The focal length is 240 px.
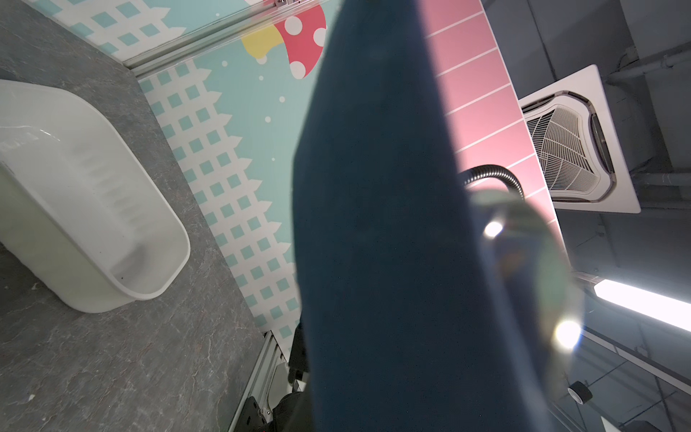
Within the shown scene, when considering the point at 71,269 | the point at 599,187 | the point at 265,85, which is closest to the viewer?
the point at 71,269

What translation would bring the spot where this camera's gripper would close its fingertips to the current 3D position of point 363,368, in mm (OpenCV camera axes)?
(4, -11, -30)

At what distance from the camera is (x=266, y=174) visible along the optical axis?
666 millimetres

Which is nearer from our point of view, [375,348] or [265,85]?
[375,348]

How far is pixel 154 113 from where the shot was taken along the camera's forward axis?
63.0 centimetres

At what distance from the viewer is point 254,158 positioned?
66.0cm

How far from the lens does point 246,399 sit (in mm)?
463

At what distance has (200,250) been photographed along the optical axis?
53.4 centimetres

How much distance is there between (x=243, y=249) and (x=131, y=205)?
324 millimetres

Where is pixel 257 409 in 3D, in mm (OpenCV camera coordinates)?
(-179, 362, 466)

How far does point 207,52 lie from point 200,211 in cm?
39.2

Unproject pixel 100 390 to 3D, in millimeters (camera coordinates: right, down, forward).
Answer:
(-264, 180, 255)

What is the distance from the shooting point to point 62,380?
231 mm

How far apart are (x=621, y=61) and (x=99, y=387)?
2.784 metres

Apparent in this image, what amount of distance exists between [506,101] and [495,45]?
155mm

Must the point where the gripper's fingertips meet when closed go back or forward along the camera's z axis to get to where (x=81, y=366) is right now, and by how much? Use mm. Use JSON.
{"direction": "forward", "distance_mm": 155}

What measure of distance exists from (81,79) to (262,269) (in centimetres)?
49.8

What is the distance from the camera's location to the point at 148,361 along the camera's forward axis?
0.317 meters

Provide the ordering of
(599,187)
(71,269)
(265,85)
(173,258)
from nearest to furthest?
(71,269), (173,258), (265,85), (599,187)

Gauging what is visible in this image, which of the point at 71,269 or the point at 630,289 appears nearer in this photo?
the point at 71,269

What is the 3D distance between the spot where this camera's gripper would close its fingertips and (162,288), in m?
0.318

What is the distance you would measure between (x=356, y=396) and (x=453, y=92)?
2.587 ft

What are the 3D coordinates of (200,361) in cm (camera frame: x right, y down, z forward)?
(-24.8, 23.8, 40.1)

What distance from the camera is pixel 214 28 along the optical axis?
24.11 inches

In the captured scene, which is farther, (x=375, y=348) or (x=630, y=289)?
(x=630, y=289)

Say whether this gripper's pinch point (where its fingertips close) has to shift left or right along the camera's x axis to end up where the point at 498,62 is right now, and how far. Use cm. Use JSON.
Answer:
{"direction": "right", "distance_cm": 43.4}

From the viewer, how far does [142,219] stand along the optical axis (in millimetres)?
375
